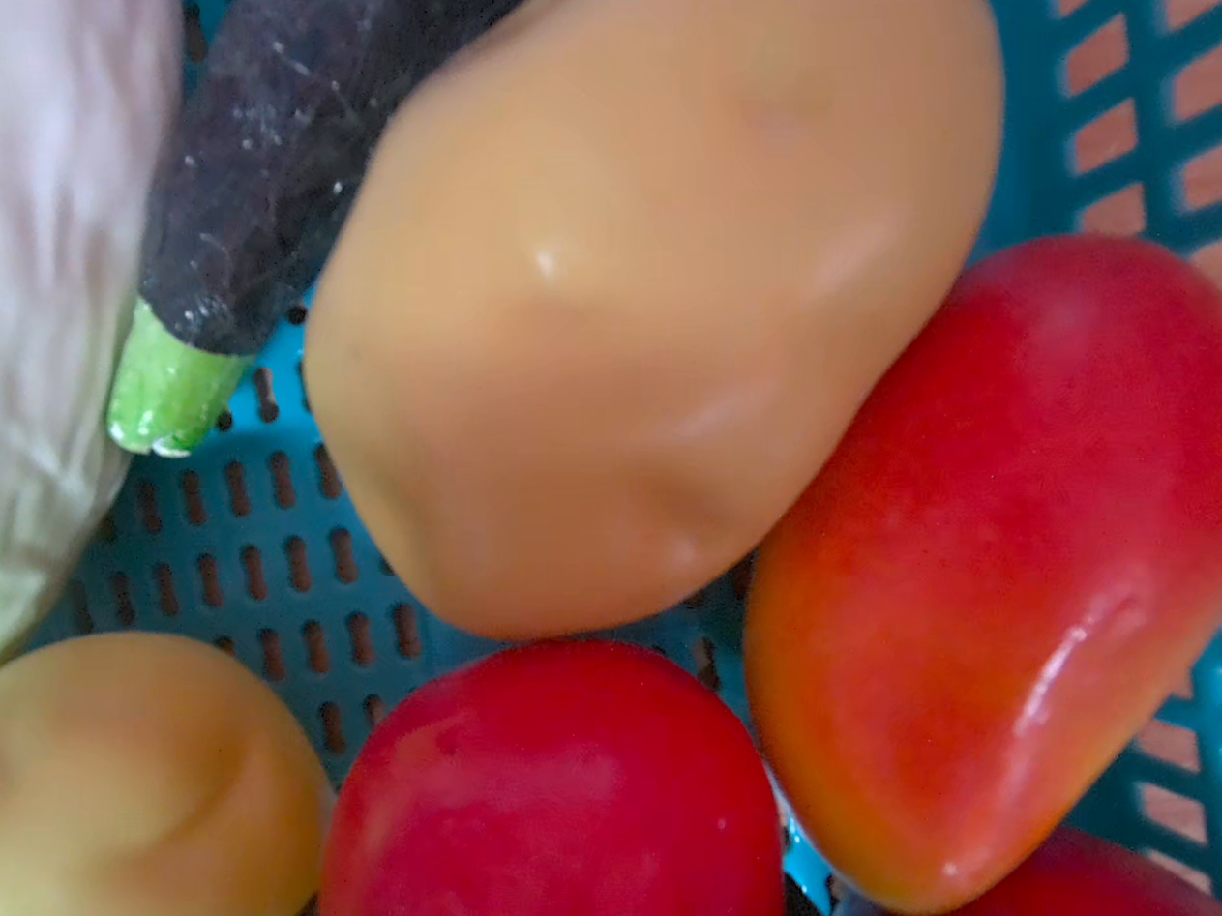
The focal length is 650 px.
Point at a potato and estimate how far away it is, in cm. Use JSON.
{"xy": [660, 232], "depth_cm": 6.4}
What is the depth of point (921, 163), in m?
0.06
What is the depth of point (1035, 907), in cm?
8.0
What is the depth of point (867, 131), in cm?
6.2
